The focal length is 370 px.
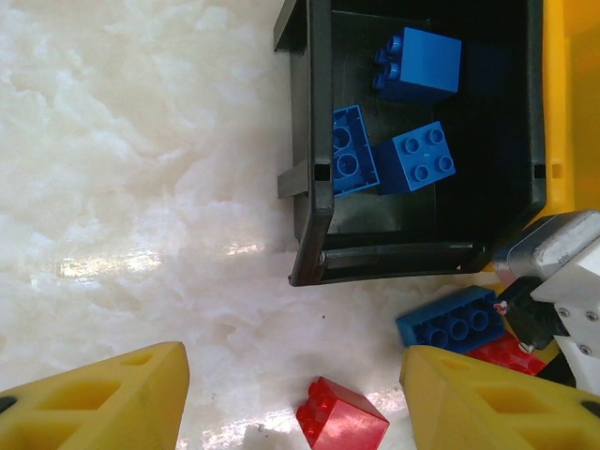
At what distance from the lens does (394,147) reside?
205 millimetres

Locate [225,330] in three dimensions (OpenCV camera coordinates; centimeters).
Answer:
(-4.1, 6.2, 22.3)

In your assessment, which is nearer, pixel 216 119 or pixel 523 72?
pixel 523 72

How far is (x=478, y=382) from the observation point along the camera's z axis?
0.232 ft

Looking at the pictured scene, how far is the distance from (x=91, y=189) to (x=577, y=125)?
339 mm

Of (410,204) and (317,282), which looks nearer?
(317,282)

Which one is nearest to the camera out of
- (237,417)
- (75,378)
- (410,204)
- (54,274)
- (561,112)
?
(75,378)

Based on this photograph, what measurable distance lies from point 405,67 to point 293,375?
0.650 ft

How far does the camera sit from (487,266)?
22.2 centimetres

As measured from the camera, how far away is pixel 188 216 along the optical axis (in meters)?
0.22

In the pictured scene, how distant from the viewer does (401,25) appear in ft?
0.80

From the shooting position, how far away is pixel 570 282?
0.13 meters

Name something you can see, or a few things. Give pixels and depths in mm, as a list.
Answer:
- small red plastic brick (340, 417): 208 mm

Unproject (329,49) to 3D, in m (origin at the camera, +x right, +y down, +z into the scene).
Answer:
(0.015, -0.075, 0.153)

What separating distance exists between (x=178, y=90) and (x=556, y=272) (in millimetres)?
207

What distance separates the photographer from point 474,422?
0.197 ft

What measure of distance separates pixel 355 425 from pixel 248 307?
0.09 metres

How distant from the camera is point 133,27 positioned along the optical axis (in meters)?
0.21
